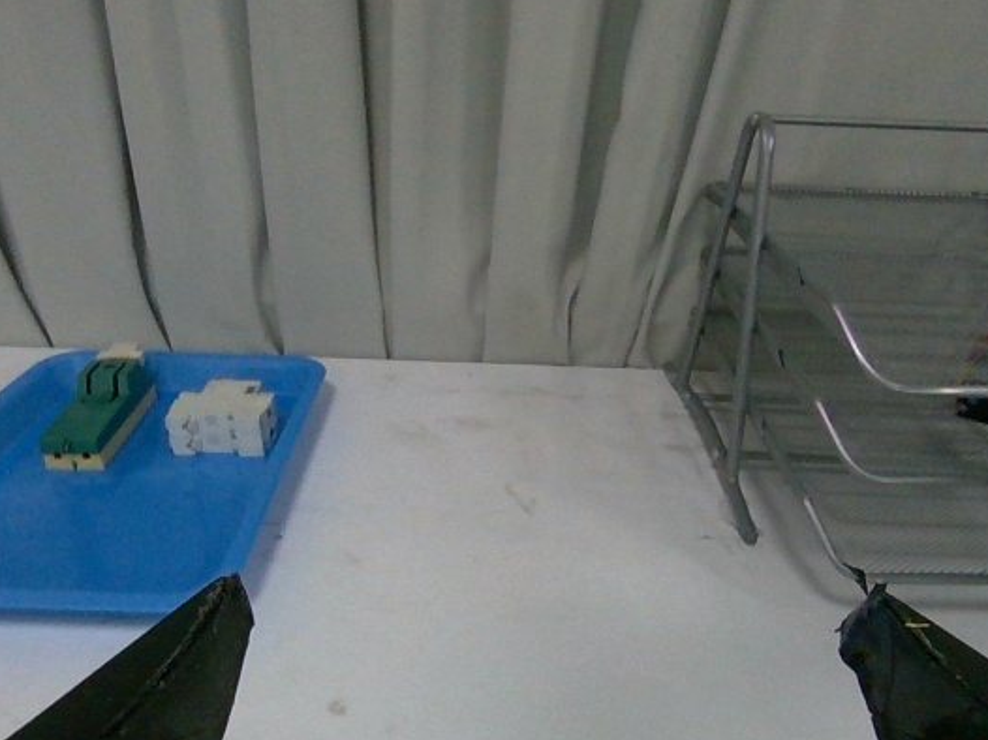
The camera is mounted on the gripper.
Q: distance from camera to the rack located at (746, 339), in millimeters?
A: 527
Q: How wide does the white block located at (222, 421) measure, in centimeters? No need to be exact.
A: 8
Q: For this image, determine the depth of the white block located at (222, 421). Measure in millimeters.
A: 583
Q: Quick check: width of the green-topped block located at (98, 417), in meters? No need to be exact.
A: 0.05
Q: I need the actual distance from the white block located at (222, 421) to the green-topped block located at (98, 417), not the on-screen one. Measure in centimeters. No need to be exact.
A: 10
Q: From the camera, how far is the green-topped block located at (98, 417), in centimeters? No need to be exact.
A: 59
